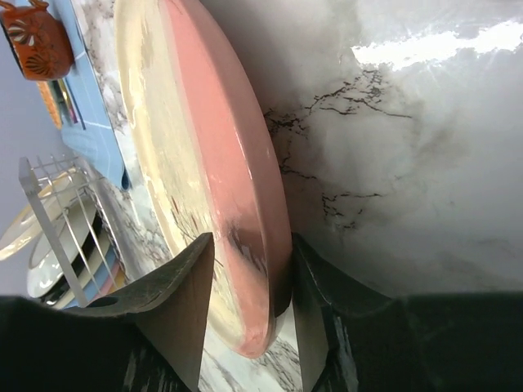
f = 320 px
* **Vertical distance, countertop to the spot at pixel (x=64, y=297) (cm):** 13.0
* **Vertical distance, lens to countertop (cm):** 8.3
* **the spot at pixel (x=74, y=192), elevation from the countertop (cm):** 5.2
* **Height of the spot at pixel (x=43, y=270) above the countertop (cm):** 14.2
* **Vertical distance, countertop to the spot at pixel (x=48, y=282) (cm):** 14.3
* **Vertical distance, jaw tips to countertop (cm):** 1.8
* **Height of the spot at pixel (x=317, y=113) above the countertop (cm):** 0.0
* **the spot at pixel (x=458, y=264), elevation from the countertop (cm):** 0.0
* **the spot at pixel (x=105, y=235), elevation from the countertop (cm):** 3.3
